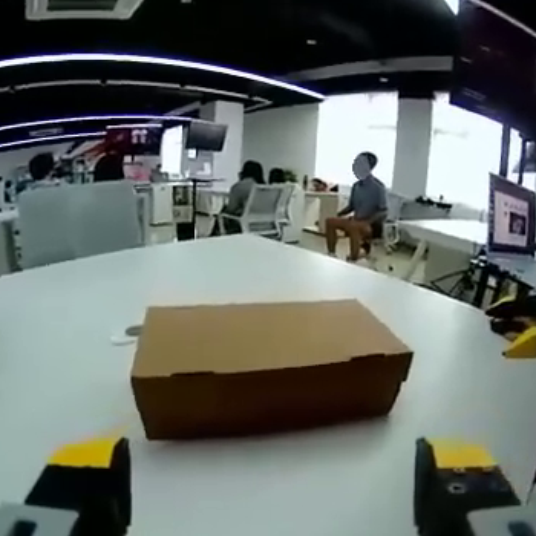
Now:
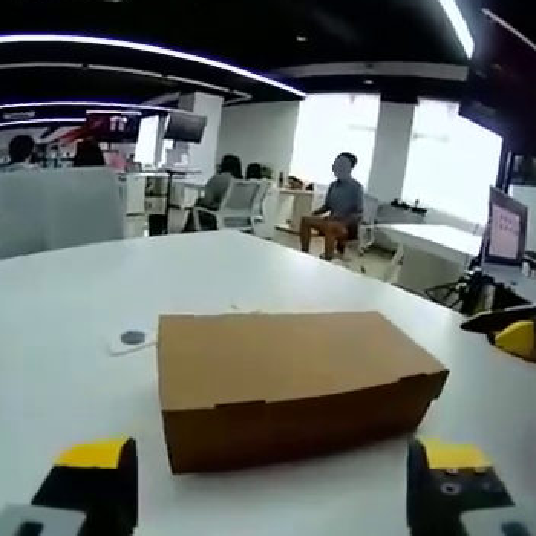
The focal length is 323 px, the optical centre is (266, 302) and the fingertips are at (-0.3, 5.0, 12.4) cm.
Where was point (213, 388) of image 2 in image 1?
[184, 362]
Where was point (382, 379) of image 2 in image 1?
[334, 357]
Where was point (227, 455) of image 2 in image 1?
[200, 425]
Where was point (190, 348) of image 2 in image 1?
[173, 331]
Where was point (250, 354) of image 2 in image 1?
[220, 336]
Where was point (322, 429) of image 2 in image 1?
[284, 404]
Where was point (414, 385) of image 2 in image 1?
[373, 365]
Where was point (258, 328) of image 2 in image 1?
[235, 315]
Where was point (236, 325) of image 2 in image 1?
[216, 313]
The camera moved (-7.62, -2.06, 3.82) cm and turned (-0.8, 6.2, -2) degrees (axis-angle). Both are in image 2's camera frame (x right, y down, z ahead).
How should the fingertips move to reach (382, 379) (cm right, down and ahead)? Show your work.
In image 1: (334, 357)
Lens distortion: small
Without the rotation = (334, 357) rotated by (0.8, -6.2, 2) degrees = (296, 353)
Disparity in x = 296 − 382 = -86 px
Pixels from centre = 296 − 266 = 30 px
Depth = (focal length × move right − pixels from centre × move ahead) ÷ disparity = (323 × (-7.62) − 30 × 3.82) ÷ (-86) = (-2461.26 − 114.6) ÷ (-86) = -2575.86 ÷ (-86) = 30.0 cm
Right of the camera ≈ 11.5 cm
Down from the camera ≈ 7.6 cm
Offset = (right, down, depth) − fingertips = (11.5, 7.6, 30.0) − (-0.3, 5.0, 12.4) = (11.8, 2.6, 17.6) cm
Would closing now pinch that exact spot? no
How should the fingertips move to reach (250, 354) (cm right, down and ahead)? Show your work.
In image 1: (220, 336)
Lens distortion: small
Without the rotation = (220, 336) rotated by (0.8, -6.2, 2) degrees = (183, 330)
Disparity in x = 183 − 250 = -67 px
Pixels from centre = 183 − 266 = -83 px
Depth = (focal length × move right − pixels from centre × move ahead) ÷ disparity = (323 × (-7.62) − (-83) × 3.82) ÷ (-67) = (-2461.26 − (-317.06)) ÷ (-67) = -2144.2 ÷ (-67) = 32.0 cm
Right of the camera = (x − centre x) × depth ÷ focal length = (250 − 266) × 32.0 ÷ 323 = -1.6 cm
Down from the camera = (y − centre y) × depth ÷ focal length = (354 − 302) × 32.0 ÷ 323 = 5.2 cm
Offset = (right, down, depth) − fingertips = (-1.6, 5.2, 32.0) − (-0.3, 5.0, 12.4) = (-1.3, 0.2, 19.6) cm
Would closing now pinch that exact spot? no
